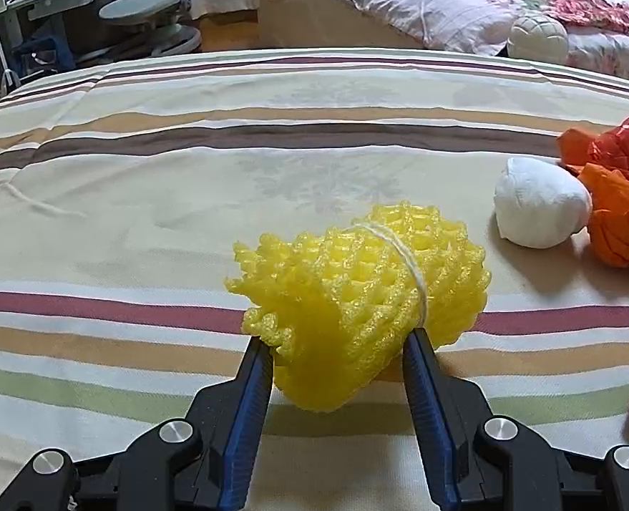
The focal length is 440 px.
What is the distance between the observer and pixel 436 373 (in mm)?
94

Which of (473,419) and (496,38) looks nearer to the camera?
(473,419)

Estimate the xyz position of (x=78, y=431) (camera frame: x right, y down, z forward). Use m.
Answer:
(-0.087, 0.065, 0.136)

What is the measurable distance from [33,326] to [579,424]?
229 mm

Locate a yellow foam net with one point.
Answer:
[366, 288]

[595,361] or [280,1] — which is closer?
[595,361]

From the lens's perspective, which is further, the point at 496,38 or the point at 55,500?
the point at 496,38

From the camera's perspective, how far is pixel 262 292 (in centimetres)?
11.1

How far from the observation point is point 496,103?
308 mm

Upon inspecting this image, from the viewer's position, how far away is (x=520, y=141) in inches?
10.49

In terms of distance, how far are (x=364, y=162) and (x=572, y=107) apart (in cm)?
20.6

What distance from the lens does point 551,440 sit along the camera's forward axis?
0.13 meters

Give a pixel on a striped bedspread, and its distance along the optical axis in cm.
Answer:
[114,201], 23.2 cm

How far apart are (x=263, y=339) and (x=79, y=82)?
414mm

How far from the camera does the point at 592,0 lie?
636 mm

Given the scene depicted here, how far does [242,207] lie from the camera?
0.22 meters

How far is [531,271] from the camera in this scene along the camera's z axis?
186mm

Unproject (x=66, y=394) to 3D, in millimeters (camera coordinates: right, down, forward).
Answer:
(-97, 55, 146)

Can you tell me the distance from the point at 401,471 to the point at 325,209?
0.13 meters
